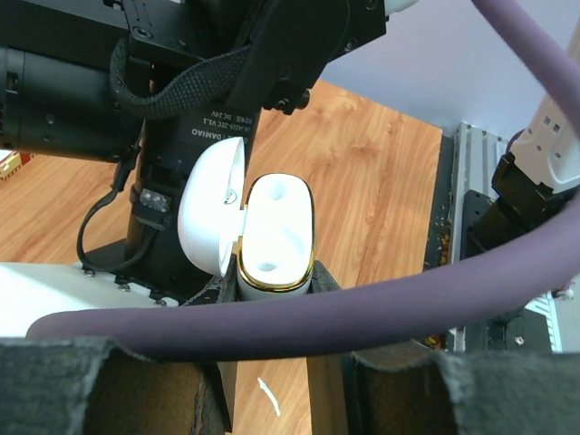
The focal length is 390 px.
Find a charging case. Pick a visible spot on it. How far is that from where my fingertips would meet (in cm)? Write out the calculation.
Where the fingertips would meet: pixel (275, 267), depth ≈ 14.9 cm
Charging case: pixel (265, 226), depth ≈ 11.9 cm
Forward = object depth − fingertip depth = 11.9 − 14.9 = -3.0 cm
Right of the fingertips ≈ -0.3 cm
Down from the fingertips ≈ -1.6 cm
Total distance = √(forward² + right² + down²) = √((-3.0)² + (-0.3)² + (-1.6)²) = 3.4 cm
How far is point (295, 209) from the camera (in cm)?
12.4
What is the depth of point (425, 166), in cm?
59.7
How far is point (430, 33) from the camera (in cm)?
64.3
